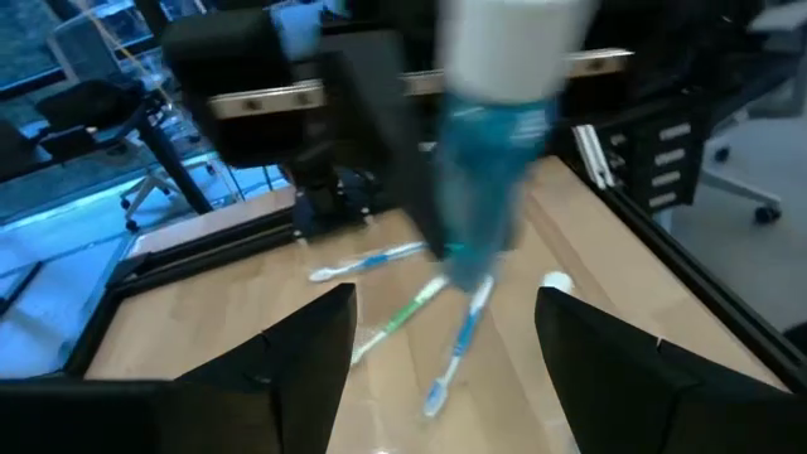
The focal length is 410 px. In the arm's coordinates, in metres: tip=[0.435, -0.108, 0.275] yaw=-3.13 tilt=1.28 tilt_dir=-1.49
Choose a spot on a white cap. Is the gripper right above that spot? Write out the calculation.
White cap: pixel (511, 37)
Going straight down, the gripper lands: below the image
Offset right in the image ≈ 0.023 m
Offset up in the image ≈ -0.004 m
Image right, in the arm's axes = (cos(yaw), sin(yaw)) = (cos(-3.13), sin(-3.13)) = (-1.000, -0.012)
Image up, in the arm's axes = (-sin(yaw), cos(yaw)) = (0.012, -1.000)
Move = offset right × image right + offset up × image up = 0.023 × (-1.000, -0.012) + (-0.004) × (0.012, -1.000) = (-0.023, 0.004) m
New position = tip + move = (0.435, -0.108) + (-0.023, 0.004) = (0.412, -0.104) m
Length of the move = √((-0.023)² + 0.004²) = 0.023 m
Lined up (within 0.02 m)? 0.023 ≥ 0.02, so no
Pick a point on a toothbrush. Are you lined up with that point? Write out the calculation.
Toothbrush: pixel (438, 392)
Going straight down, the gripper lands: below the image
Offset right in the image ≈ -0.048 m
Offset up in the image ≈ 0.135 m
Image right, in the arm's axes = (cos(yaw), sin(yaw)) = (cos(-3.13), sin(-3.13)) = (-1.000, -0.012)
Image up, in the arm's axes = (-sin(yaw), cos(yaw)) = (0.012, -1.000)
Move = offset right × image right + offset up × image up = -0.048 × (-1.000, -0.012) + 0.135 × (0.012, -1.000) = (0.050, -0.134) m
New position = tip + move = (0.435, -0.108) + (0.050, -0.134) = (0.485, -0.242) m
Length of the move = √(0.050² + (-0.134)²) = 0.143 m
Lined up (within 0.02 m)? 0.143 ≥ 0.02, so no
